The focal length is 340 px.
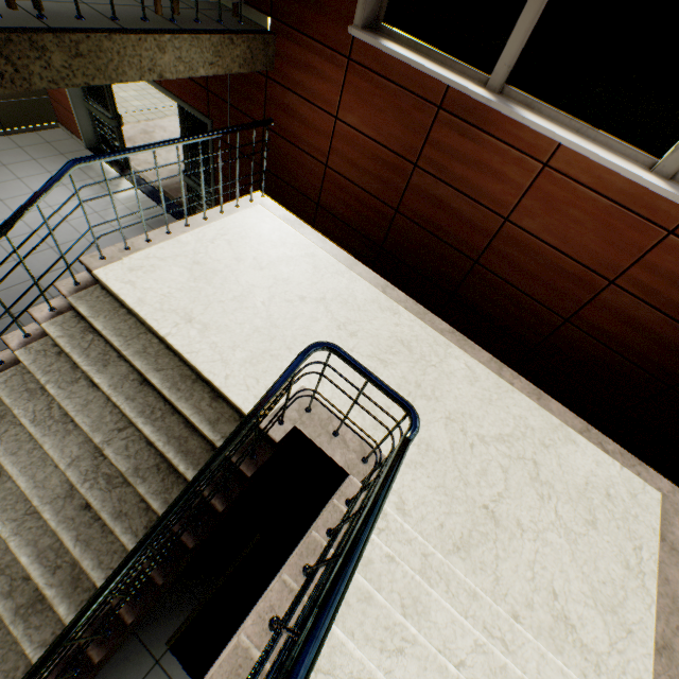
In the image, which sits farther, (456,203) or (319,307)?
(319,307)

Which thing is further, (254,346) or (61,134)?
(61,134)

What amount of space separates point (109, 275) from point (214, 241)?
1.14 m

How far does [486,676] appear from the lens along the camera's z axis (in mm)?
1887

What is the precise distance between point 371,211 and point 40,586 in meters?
4.51

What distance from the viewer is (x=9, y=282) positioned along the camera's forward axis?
4941mm

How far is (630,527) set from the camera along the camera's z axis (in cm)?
304

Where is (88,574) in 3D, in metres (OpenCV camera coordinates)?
(-1.96, 1.84, 2.65)

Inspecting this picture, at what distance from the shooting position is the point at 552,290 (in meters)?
3.15

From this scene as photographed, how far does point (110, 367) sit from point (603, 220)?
14.3 ft

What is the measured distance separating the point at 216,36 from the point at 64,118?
260 inches

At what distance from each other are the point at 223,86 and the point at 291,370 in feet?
13.3

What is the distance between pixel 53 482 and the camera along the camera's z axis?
294 cm

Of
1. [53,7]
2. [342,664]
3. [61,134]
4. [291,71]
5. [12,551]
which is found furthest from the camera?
[61,134]

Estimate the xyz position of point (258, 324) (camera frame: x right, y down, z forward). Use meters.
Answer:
(-0.81, -0.15, 3.39)

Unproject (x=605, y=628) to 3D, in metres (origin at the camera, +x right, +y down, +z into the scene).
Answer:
(1.96, 2.13, 2.50)

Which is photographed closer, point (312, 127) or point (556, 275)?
point (556, 275)

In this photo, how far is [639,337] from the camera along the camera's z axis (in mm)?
2928

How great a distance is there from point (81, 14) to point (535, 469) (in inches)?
203

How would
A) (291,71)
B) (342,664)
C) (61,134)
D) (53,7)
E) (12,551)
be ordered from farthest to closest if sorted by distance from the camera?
(61,134), (291,71), (12,551), (53,7), (342,664)

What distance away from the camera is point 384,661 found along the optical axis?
169cm

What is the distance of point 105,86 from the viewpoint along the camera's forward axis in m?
6.04

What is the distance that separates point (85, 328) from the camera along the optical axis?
3.30m
